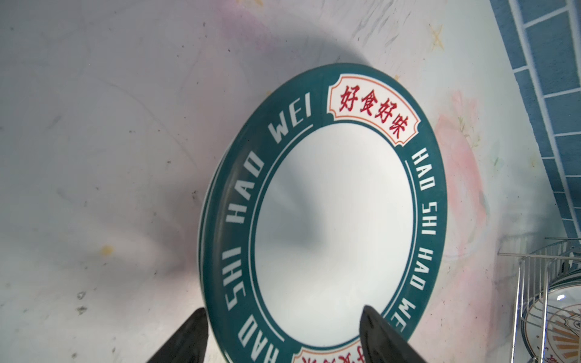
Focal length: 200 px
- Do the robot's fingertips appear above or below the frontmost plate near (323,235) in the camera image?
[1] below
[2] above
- [1]
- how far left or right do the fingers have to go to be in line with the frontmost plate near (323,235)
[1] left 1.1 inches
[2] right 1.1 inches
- [2]
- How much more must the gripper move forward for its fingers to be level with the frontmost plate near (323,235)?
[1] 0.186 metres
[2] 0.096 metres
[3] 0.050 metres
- [3]
